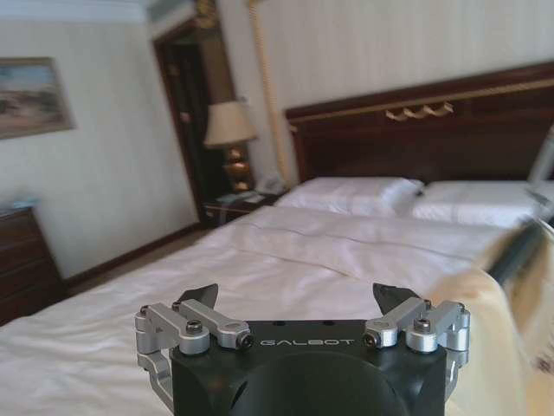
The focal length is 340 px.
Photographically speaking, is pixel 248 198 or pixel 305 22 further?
pixel 248 198

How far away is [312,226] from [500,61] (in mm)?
1187

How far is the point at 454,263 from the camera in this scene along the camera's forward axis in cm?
107.4

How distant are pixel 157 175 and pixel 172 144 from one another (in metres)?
0.391

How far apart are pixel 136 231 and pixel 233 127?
171.6cm

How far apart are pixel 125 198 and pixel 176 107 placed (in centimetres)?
111.8

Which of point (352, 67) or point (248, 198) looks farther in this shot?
point (248, 198)

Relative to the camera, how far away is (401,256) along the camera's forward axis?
46.18 inches

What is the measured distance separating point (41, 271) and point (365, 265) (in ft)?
8.344

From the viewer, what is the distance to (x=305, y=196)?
2.170 m

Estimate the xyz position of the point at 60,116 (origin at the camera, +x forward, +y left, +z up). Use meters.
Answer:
(2.999, 1.938, 0.852)

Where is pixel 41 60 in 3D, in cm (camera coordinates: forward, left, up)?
(286.8, 200.9, 129.4)

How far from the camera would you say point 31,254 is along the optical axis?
2.534 m

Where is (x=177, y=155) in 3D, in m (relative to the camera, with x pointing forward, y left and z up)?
(3.836, 1.132, 0.641)

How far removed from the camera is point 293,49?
236.2cm

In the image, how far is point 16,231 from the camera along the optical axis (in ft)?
8.057

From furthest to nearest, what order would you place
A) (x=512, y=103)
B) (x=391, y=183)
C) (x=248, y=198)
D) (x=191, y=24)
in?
(x=191, y=24) → (x=248, y=198) → (x=391, y=183) → (x=512, y=103)

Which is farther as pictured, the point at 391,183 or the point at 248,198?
the point at 248,198

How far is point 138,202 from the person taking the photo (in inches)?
140.16

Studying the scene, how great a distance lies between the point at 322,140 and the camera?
2.392 m

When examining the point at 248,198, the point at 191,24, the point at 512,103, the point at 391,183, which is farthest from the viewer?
the point at 191,24

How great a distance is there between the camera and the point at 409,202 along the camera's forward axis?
1875 mm

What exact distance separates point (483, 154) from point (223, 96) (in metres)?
2.105
